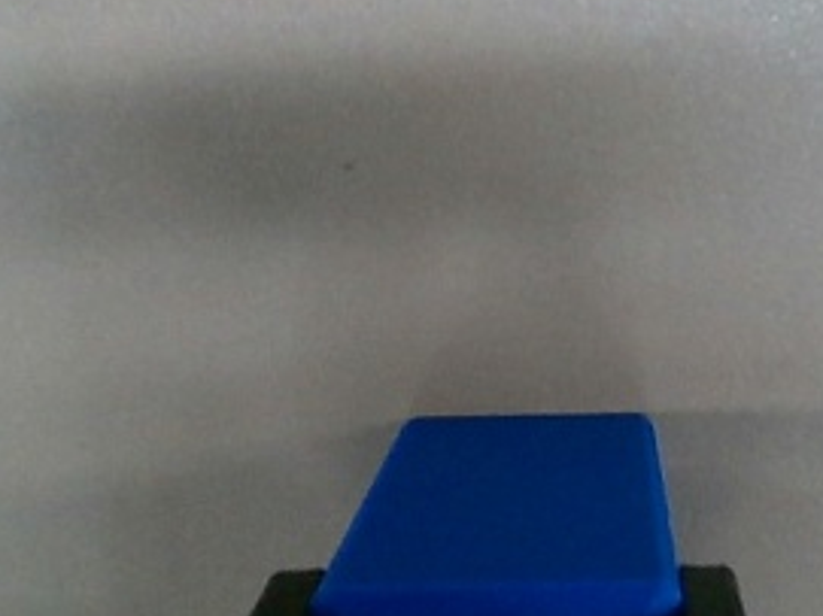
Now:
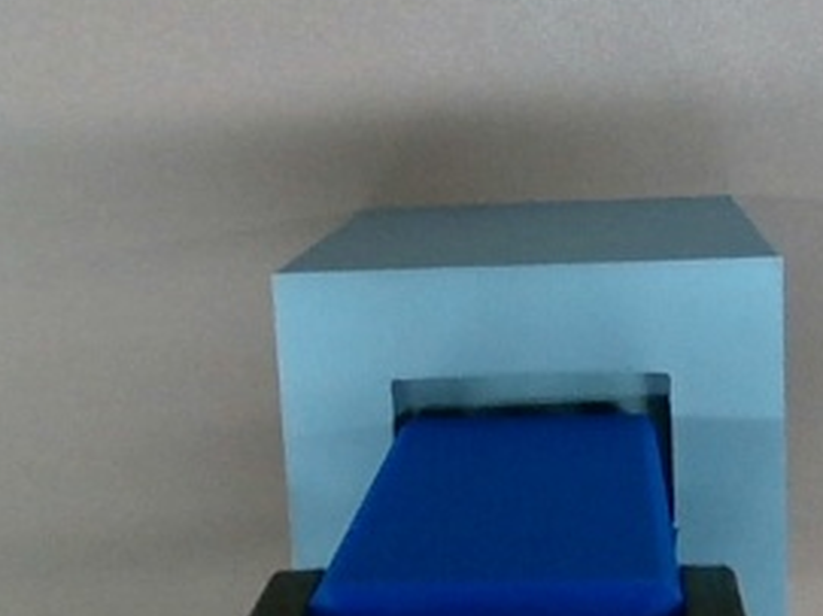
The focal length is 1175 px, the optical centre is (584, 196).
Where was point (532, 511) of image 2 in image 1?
moved
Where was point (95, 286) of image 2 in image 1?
out of view
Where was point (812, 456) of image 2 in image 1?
out of view
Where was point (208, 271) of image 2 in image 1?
out of view
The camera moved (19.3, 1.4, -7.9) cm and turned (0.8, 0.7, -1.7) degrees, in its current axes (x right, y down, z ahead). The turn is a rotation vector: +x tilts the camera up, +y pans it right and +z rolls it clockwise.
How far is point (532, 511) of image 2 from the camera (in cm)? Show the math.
In image 1: it moved, so can't triangulate
Depth ≈ 16.7 cm
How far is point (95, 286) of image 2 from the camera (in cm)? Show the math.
In image 1: out of view, so can't triangulate
Depth ≈ 28.7 cm
